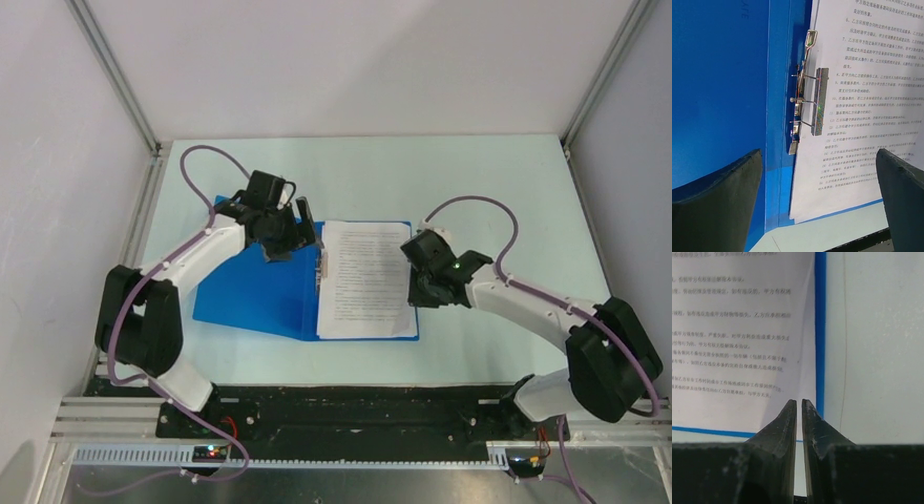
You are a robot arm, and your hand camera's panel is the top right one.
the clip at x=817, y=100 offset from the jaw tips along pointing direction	0.08 metres.
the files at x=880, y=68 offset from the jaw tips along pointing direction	0.14 metres.
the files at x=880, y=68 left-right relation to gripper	Right.
